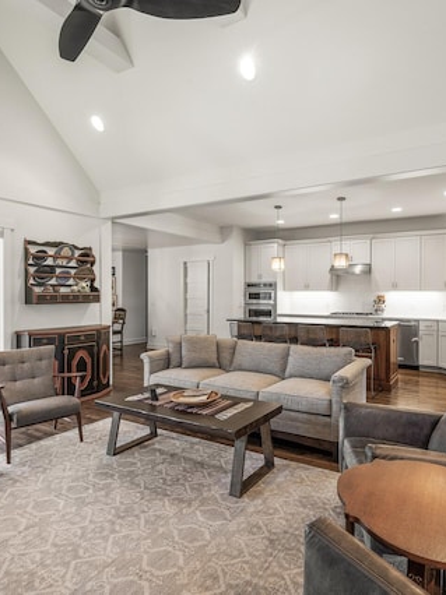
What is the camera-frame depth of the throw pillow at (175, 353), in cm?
471.5
